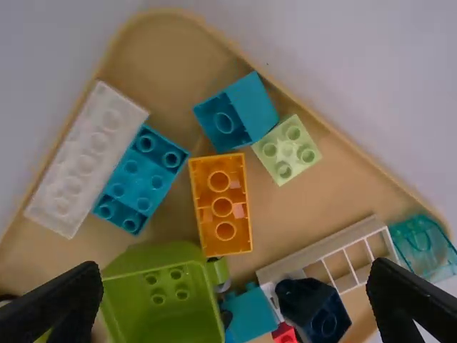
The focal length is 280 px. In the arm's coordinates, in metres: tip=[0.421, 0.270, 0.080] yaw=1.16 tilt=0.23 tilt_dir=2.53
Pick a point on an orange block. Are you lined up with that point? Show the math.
Orange block: at (221, 204)
Spot straight below the gripper: (229, 202)
Offset right in the picture ≈ -0.005 m
Offset up in the picture ≈ -0.003 m
Picture right, in the arm's axes = (cos(yaw), sin(yaw)) = (cos(1.16), sin(1.16)) = (0.399, 0.917)
Picture up, in the arm's axes = (-sin(yaw), cos(yaw)) = (-0.917, 0.399)
Move = offset right · picture right + offset up · picture up = -0.005 · (0.399, 0.917) + (-0.003) · (-0.917, 0.399) = (0.001, -0.006) m
Target = tip + move = (0.421, 0.270) + (0.001, -0.006) = (0.422, 0.264) m
Length of the move = √(0.001² + (-0.006)²) = 0.006 m
Lined up (within 0.02 m)? 0.006 < 0.02, so yes
